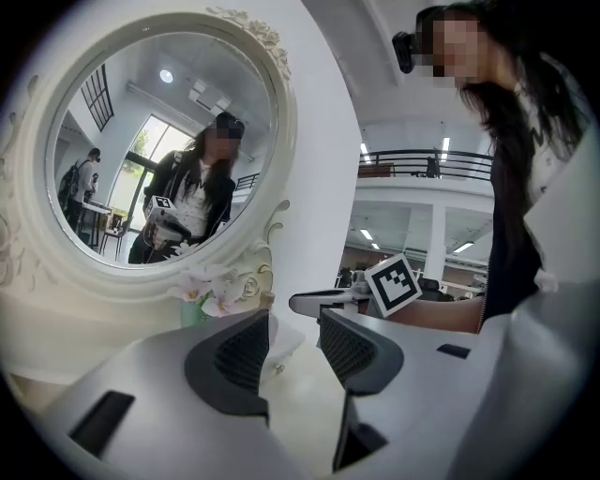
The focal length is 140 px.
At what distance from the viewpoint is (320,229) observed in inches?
21.31

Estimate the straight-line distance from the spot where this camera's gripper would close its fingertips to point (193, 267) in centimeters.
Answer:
19.8

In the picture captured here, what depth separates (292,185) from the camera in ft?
1.205

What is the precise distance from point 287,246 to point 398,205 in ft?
9.524

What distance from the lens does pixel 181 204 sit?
20.4 centimetres

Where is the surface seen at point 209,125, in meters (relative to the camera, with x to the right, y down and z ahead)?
(-0.175, -0.225, 0.206)

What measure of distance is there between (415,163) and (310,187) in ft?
12.374

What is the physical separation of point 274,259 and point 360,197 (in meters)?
2.974

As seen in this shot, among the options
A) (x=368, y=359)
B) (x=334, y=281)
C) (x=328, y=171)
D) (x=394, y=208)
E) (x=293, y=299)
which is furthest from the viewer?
(x=394, y=208)

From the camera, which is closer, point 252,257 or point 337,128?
point 252,257

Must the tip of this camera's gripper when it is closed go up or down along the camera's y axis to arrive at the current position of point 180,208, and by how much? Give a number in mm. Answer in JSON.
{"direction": "up", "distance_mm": 107}

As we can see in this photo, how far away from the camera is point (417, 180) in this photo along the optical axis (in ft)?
6.708

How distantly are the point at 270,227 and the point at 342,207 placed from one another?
0.521 meters

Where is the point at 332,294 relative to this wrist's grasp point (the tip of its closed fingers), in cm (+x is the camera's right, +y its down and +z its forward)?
(4.6, 3.6, 10.2)

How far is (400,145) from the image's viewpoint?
3568mm

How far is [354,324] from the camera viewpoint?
0.255ft

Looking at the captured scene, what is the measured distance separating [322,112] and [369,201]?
2644 mm

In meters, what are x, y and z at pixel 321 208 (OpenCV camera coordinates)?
(0.087, -0.115, 0.523)

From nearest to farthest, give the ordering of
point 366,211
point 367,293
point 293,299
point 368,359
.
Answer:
point 368,359, point 367,293, point 293,299, point 366,211

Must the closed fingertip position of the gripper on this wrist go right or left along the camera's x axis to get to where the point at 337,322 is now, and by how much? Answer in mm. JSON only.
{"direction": "right", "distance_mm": 19}

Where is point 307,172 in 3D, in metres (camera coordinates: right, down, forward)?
(0.028, -0.208, 0.412)

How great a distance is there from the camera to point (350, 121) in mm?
699

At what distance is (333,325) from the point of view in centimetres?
9.3

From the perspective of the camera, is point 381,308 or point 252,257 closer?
point 381,308

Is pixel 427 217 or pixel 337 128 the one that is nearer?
pixel 337 128

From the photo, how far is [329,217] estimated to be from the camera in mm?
600

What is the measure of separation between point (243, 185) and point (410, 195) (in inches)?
114.36
